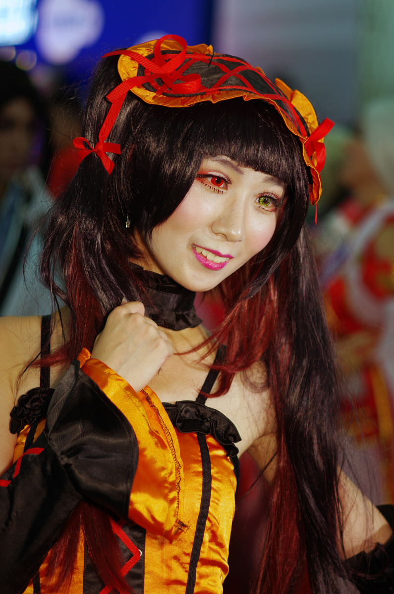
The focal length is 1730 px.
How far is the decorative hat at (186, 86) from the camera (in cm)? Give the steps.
Endpoints: (73, 142), (321, 180)
Physical size ≈ 26.0 cm
Size in pixels = √((321 - 73)² + (180 - 142)²) = 251 px
Distance = focal length · physical size / size in pixels = 1730 · 26.0 / 251 = 179.2 cm
